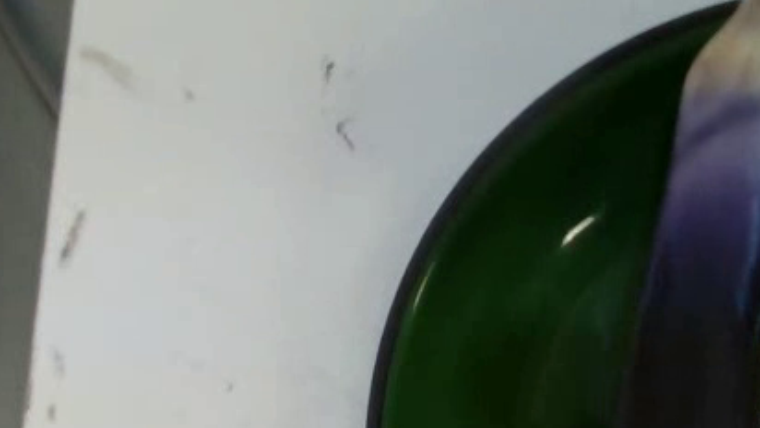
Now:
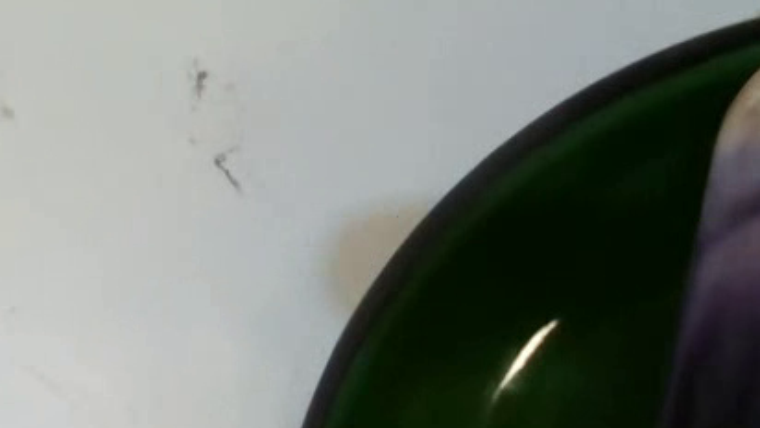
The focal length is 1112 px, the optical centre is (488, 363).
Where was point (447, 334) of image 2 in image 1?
[497, 245]
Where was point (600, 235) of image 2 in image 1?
[611, 171]
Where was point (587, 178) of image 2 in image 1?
[600, 126]
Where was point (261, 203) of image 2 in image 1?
[367, 159]
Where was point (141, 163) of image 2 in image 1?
[282, 132]
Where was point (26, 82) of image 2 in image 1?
[203, 75]
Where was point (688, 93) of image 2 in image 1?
[671, 61]
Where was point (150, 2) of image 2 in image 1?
[293, 16]
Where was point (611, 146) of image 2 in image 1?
[616, 102]
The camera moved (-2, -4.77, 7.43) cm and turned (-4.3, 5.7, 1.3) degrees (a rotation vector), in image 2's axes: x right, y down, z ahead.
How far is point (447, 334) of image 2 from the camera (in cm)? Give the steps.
Same point in image 1: (497, 245)
Lens distortion: small
Without the rotation = (497, 245) rotated by (4.3, -5.7, -1.3) degrees = (382, 160)
Disparity in y = 160 - 334 = -174 px
Pixels from centre = 160 - 363 = -203 px
Depth = (focal length × move down - pixels from centre × move ahead) / disparity = (1112 × (-4.77) - (-203) × 7.43) / (-174) = (-5304.24 - (-1508.29)) / (-174) = -3795.95 / (-174) = 21.8 cm
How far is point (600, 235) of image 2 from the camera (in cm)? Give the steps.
Same point in image 1: (611, 171)
Lens distortion: small
Without the rotation = (611, 171) rotated by (4.3, -5.7, -1.3) degrees = (496, 84)
Disparity in y = 84 - 235 = -151 px
Pixels from centre = 84 - 363 = -279 px
Depth = (focal length × move down - pixels from centre × move ahead) / disparity = (1112 × (-4.77) - (-279) × 7.43) / (-151) = (-5304.24 - (-2072.97)) / (-151) = -3231.27 / (-151) = 21.4 cm
